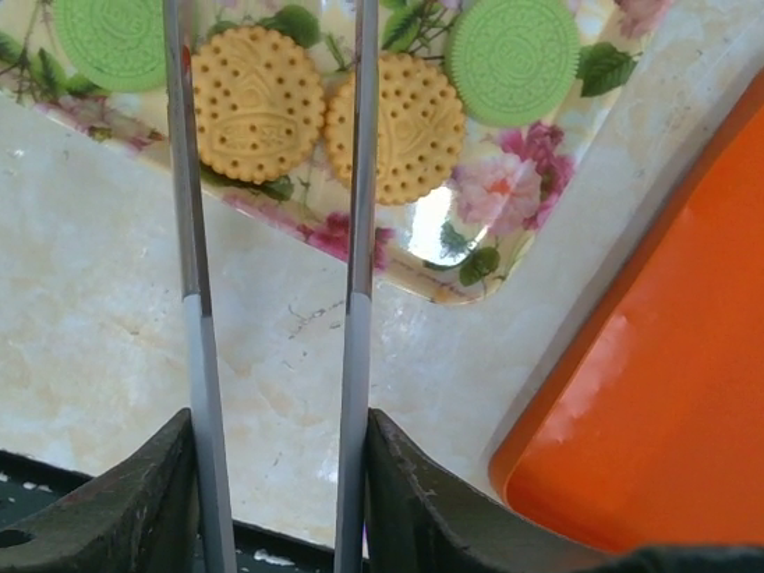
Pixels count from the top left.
Of the floral tray @ 455,237 and the green cookie @ 512,52, which would the gripper's fingertips have to travel farther to reach?

the green cookie

Measured directly from the gripper's fingertips, is the orange cookie @ 258,82 at most 8.5 cm away? (yes/no)

no

